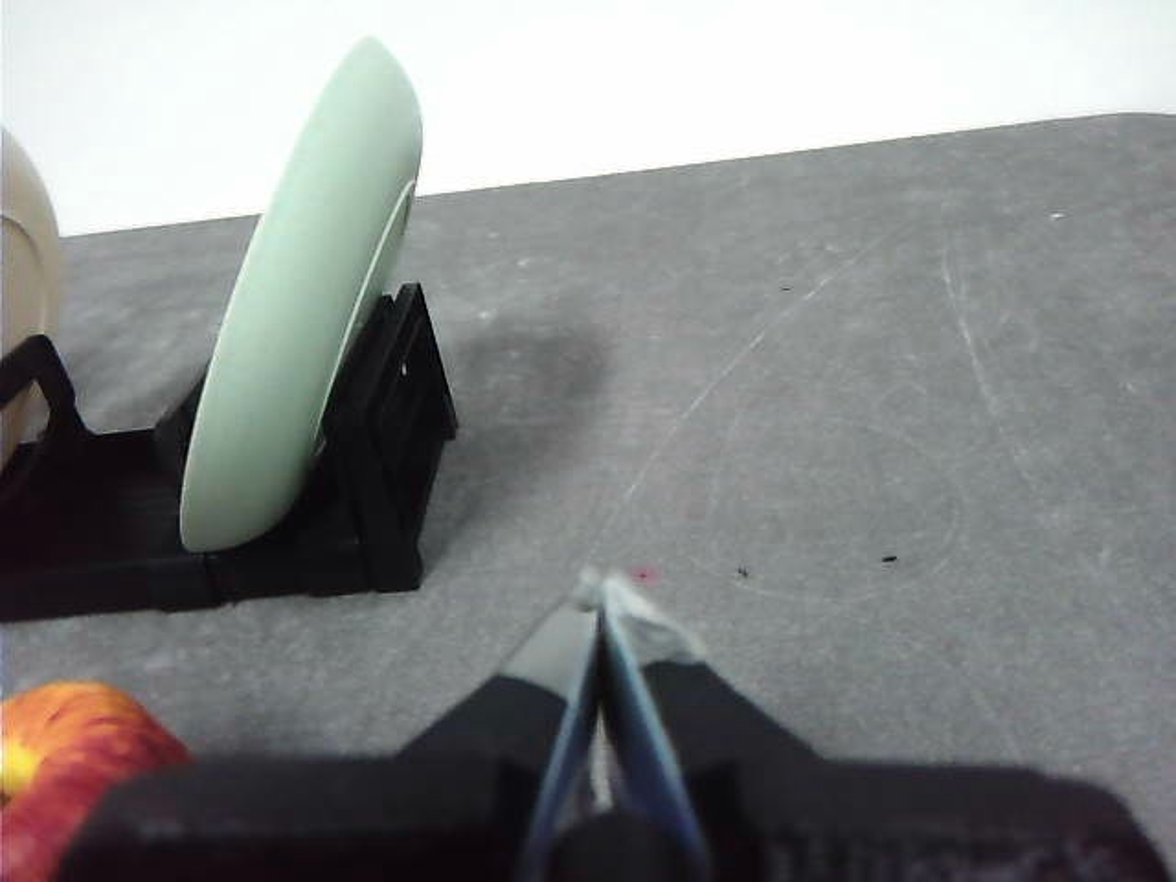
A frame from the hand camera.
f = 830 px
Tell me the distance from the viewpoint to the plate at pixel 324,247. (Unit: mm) Around 237 millimeters
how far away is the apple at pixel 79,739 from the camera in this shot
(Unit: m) Around 0.192 meters
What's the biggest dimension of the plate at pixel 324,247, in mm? Around 176 millimeters
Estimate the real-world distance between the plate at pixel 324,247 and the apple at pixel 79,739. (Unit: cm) Around 13.9 centimeters
